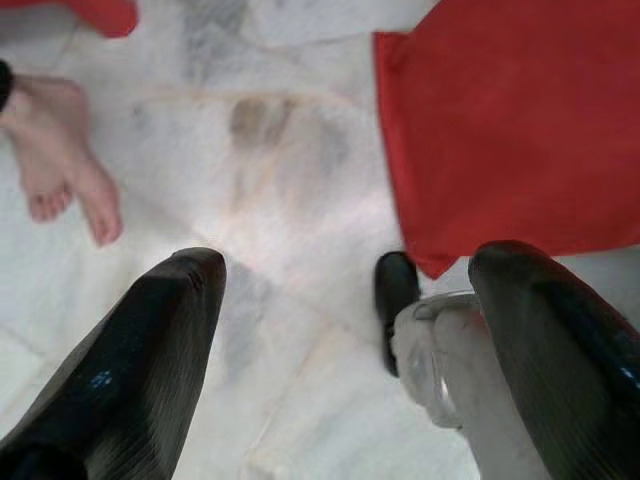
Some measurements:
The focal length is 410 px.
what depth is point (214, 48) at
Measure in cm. Maybe 67.6 centimetres.
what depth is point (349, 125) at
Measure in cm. Maybe 65.5 centimetres.
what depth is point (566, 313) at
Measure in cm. Maybe 6.6 centimetres.
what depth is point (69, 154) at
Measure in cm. Maybe 53.3 centimetres.
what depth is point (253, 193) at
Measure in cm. Maybe 66.5 centimetres.
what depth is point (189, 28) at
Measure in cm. Maybe 68.1 centimetres.
